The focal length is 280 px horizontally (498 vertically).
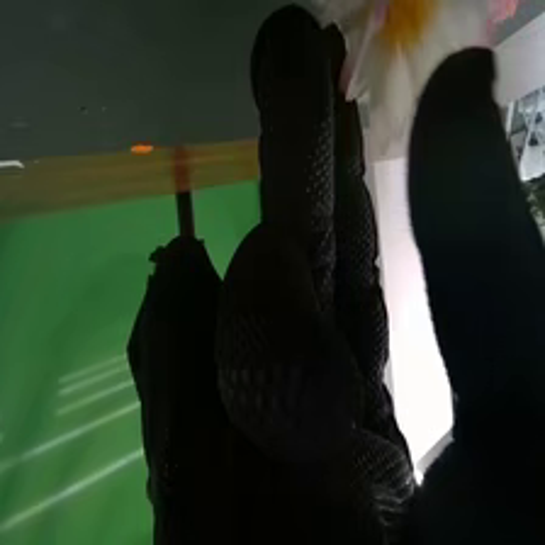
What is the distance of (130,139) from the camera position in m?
0.231
